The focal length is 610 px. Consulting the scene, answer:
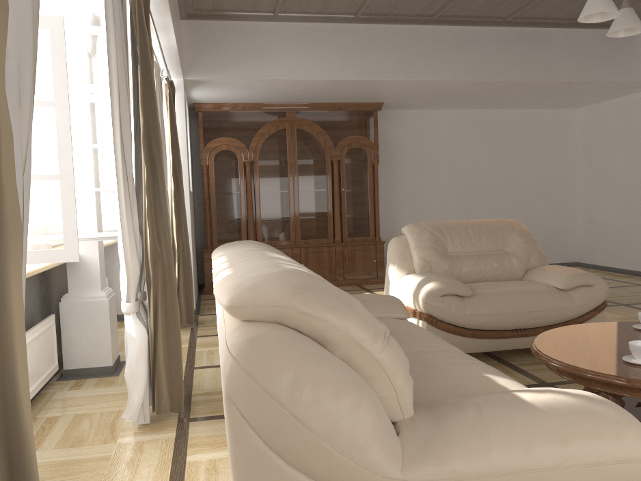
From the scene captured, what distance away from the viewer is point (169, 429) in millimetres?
2935

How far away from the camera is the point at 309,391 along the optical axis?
130cm

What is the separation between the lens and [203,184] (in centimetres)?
733

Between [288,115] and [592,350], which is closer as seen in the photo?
[592,350]

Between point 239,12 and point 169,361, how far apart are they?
3.88 metres

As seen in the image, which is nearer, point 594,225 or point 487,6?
point 487,6

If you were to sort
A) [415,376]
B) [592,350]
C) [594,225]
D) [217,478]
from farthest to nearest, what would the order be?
[594,225] → [592,350] → [217,478] → [415,376]

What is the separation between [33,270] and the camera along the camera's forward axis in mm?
2890

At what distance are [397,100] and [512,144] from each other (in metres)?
2.16

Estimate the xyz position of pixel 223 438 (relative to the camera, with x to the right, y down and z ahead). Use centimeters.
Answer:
(-45, 91, 280)

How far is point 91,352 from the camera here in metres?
3.91

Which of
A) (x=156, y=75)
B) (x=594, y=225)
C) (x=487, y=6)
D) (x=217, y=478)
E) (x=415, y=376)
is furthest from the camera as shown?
(x=594, y=225)

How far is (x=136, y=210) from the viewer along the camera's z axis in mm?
2849

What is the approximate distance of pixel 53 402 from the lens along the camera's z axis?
343cm

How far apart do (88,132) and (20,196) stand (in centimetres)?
301

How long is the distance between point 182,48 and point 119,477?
443 centimetres

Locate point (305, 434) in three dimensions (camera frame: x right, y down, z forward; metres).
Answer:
(-0.03, 0.41, 1.28)

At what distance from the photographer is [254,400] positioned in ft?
4.21

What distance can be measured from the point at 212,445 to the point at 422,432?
158 cm

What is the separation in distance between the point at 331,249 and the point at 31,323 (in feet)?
14.5

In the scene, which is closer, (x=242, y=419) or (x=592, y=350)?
(x=242, y=419)

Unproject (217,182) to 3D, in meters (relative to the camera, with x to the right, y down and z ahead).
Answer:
(-1.25, -0.70, 7.38)

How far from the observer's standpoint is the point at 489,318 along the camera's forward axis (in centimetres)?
380
